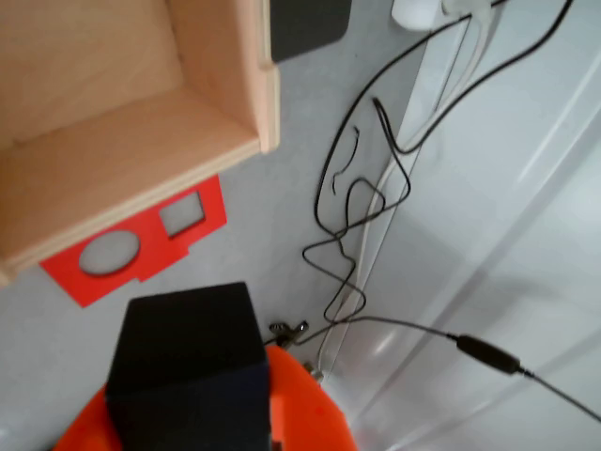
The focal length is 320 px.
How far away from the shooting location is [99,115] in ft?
0.728

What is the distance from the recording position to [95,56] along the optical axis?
20.2 centimetres

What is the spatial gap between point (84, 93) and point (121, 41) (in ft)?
0.134

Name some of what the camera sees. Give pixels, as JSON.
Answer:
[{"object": "cube", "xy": [189, 362]}, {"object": "red plate", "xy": [142, 240]}, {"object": "box", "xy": [131, 149]}]

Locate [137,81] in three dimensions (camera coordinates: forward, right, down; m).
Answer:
(0.226, -0.111, -0.103)

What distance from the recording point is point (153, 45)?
0.220 metres

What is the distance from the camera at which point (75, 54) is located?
195 millimetres

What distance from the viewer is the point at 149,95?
0.776ft

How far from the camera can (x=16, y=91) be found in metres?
0.185

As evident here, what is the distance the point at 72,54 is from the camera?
19.4 cm

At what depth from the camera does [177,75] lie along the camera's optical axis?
0.788 feet

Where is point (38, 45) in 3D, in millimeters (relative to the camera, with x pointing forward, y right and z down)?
(181, -147, -104)

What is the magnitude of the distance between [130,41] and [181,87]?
0.044 meters

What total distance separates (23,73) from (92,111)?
0.042m
